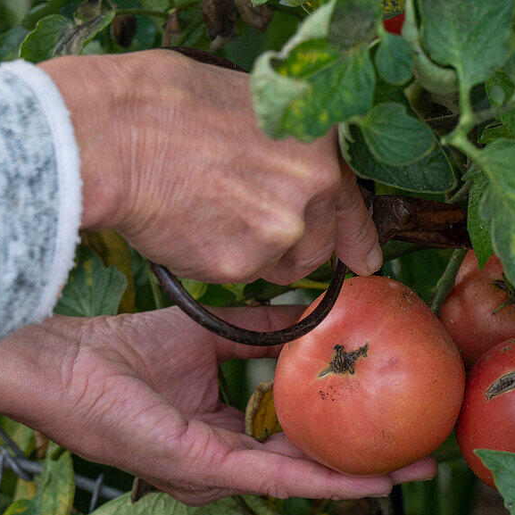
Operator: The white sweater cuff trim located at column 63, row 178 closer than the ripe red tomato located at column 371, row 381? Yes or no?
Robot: Yes.
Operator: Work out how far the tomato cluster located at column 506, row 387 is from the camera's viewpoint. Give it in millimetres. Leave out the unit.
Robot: 483
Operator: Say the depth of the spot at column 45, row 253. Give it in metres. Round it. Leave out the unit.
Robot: 0.41
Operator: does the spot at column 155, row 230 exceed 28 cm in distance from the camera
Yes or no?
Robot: Yes.
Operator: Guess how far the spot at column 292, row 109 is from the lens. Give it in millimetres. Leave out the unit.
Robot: 358
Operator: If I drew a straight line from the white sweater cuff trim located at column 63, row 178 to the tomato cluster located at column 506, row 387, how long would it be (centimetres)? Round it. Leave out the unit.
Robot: 19
